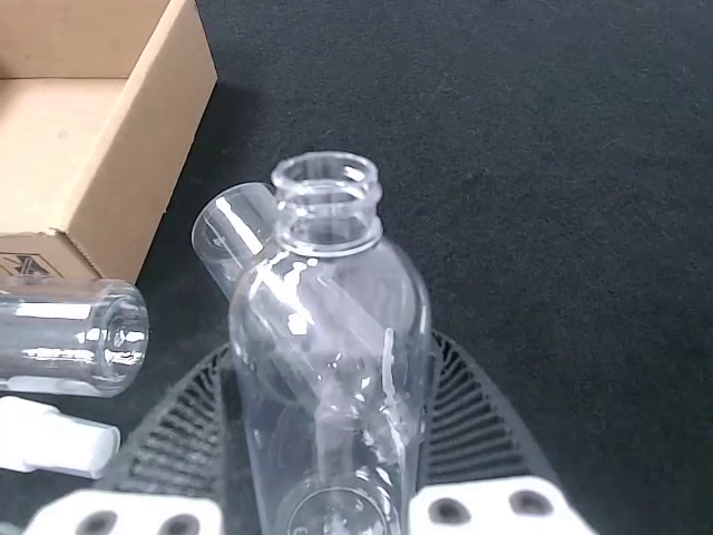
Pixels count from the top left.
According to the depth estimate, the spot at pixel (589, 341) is 182 mm from the camera.
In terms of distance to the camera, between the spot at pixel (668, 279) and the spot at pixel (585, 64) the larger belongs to the spot at pixel (585, 64).
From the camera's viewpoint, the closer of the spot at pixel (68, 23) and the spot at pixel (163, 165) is the spot at pixel (163, 165).
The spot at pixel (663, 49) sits 252 mm from the camera.
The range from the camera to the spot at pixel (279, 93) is 262 mm.
